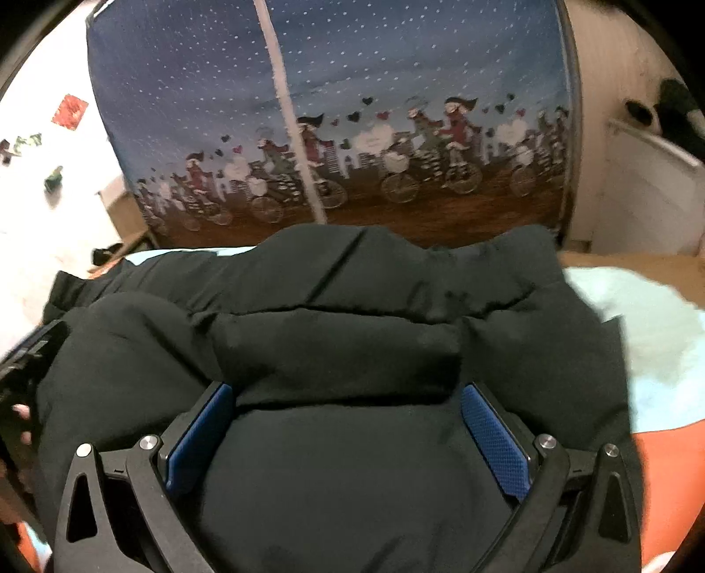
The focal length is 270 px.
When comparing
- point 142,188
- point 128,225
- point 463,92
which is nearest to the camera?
point 463,92

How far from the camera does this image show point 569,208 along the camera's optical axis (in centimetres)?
64.1

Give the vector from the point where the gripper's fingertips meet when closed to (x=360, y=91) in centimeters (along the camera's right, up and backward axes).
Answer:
(2.5, 52.4, -34.1)

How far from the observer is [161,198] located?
2.469 feet

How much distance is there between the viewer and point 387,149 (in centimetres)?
56.7

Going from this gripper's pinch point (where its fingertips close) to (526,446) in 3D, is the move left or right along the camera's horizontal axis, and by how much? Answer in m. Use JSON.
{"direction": "right", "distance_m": 0.053}

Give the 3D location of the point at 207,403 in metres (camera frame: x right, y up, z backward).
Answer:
(-0.056, -0.039, -0.092)

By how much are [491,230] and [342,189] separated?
1.470ft

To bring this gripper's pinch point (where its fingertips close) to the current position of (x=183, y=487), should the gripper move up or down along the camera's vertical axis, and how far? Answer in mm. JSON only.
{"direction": "down", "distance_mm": 19}

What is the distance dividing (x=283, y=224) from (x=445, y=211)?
0.461 meters

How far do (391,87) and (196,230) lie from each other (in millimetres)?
765

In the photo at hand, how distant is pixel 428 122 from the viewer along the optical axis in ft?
1.661

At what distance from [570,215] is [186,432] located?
3.522 ft

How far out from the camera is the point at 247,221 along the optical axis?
753mm

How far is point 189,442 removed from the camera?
0.230ft

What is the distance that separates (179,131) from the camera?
0.554 metres

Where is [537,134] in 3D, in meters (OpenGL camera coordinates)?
(0.507, 0.461, -0.481)

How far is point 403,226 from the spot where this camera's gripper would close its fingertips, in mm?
662

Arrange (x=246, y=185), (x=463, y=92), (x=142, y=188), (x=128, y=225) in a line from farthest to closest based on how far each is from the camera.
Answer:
1. (x=128, y=225)
2. (x=142, y=188)
3. (x=246, y=185)
4. (x=463, y=92)

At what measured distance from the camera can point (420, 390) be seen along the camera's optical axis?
4.56 inches

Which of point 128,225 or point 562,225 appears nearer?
point 562,225

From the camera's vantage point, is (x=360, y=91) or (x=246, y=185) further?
(x=246, y=185)

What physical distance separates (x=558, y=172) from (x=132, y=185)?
4.916 ft

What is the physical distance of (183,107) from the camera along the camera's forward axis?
501 millimetres

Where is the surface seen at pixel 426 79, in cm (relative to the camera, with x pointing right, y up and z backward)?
(17.7, 51.1, -43.3)

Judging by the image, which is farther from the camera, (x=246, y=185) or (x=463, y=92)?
(x=246, y=185)

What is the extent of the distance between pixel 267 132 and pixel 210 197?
290 mm
